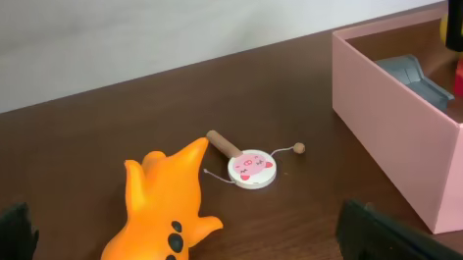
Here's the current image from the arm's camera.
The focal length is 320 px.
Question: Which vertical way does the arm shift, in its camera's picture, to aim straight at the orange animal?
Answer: down

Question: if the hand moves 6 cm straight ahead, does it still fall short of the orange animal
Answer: yep

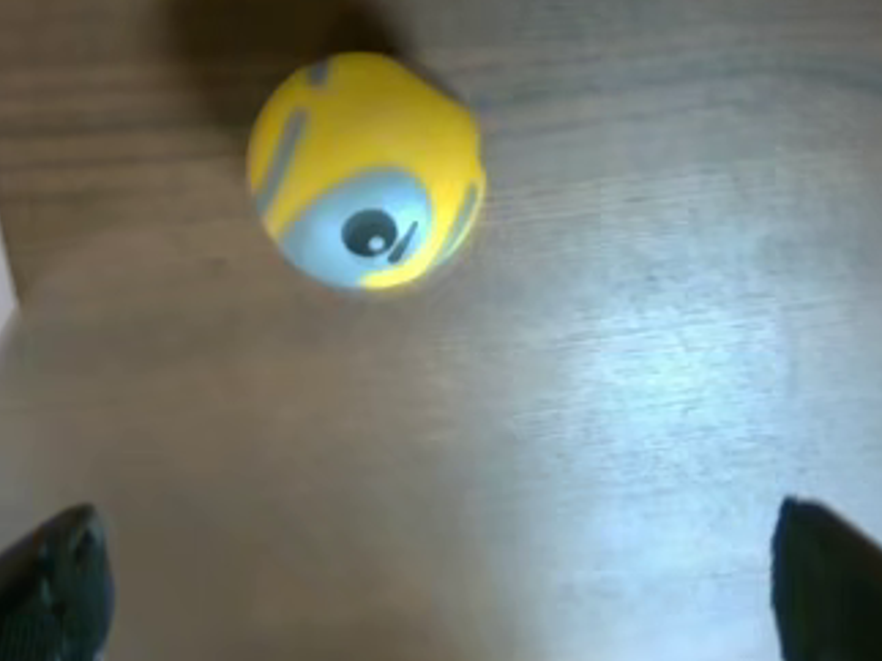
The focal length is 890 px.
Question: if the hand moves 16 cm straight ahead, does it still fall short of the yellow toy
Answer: nope

